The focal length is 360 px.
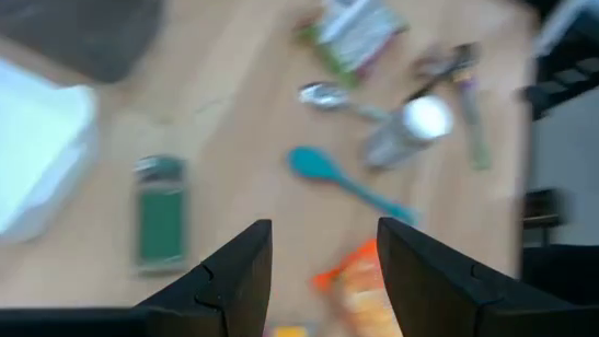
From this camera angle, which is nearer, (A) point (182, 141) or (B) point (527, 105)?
(A) point (182, 141)

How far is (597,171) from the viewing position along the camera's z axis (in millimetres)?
1901

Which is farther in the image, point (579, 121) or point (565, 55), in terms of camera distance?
point (579, 121)

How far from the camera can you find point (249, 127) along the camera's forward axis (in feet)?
1.35

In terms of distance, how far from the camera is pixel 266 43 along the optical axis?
45.7cm

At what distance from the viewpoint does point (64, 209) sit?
321mm

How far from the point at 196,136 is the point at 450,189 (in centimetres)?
33.2

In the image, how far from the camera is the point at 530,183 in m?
0.53

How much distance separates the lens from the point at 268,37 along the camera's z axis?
1.513 feet

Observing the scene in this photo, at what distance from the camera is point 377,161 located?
1.378 feet

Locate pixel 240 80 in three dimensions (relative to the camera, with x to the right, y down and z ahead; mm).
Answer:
(-72, -107, 427)

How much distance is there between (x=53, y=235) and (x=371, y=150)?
0.34m

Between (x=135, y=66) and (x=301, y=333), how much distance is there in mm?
332

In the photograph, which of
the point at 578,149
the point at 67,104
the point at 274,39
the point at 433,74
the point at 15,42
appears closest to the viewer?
the point at 67,104

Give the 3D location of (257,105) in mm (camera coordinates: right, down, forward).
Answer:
(-50, -75, 423)

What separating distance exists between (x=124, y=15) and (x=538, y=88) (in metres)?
0.64

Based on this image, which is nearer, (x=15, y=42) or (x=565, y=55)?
(x=15, y=42)

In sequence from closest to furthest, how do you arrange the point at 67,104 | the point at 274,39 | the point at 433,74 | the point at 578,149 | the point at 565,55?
1. the point at 67,104
2. the point at 274,39
3. the point at 433,74
4. the point at 565,55
5. the point at 578,149

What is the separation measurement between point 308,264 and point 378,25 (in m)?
0.32

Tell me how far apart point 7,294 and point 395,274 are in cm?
34.3

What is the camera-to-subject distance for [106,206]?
33.5cm

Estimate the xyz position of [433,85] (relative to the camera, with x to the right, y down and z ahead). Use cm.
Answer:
(19.6, -12.2, 52.5)

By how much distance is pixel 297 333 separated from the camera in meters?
0.33
